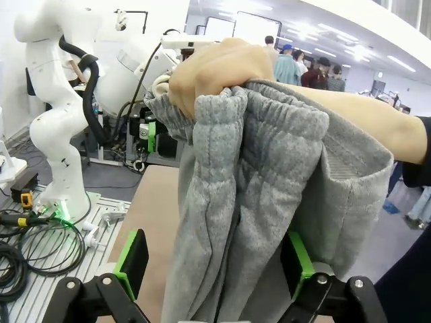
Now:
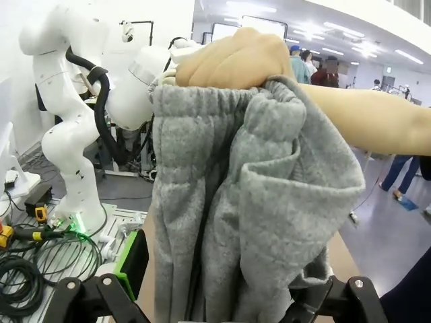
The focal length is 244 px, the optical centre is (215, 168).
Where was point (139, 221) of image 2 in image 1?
[122, 211]
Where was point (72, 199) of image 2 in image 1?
[57, 186]
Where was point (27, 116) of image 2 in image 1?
[16, 100]
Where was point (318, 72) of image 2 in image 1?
[308, 72]
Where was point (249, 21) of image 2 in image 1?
[244, 17]
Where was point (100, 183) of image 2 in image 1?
[84, 171]
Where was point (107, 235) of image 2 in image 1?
[90, 223]
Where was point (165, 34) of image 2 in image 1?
[158, 26]
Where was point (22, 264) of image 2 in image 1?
[7, 250]
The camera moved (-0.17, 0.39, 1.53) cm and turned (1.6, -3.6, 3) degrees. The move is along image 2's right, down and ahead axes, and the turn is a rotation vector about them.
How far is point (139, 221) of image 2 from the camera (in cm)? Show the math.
In image 1: (122, 211)
Lens distortion: too large to triangulate
Estimated depth ~ 82.5 cm
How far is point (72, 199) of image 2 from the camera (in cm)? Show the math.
In image 1: (57, 186)
Lens distortion: too large to triangulate
Estimated depth ~ 70.2 cm
